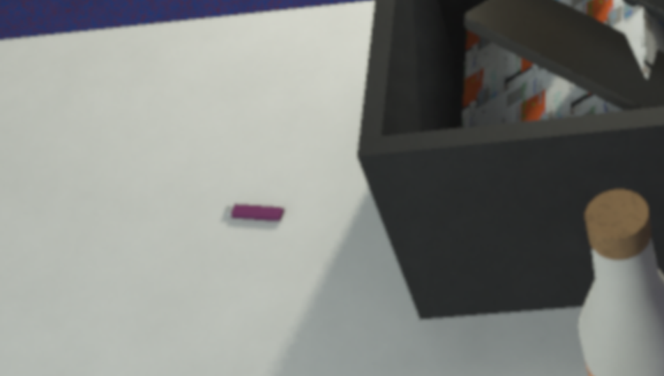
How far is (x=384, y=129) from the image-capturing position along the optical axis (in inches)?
31.44

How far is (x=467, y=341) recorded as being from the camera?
0.886 meters

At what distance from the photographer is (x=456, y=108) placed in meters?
1.022

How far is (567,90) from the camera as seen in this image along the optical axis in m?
0.865

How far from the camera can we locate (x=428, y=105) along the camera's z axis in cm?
93.8

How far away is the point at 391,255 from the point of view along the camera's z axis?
37.44 inches

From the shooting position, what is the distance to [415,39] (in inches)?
36.12

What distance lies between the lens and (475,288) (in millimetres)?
873

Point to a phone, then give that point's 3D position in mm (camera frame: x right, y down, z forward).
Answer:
(581, 50), at (155, -86, 826)
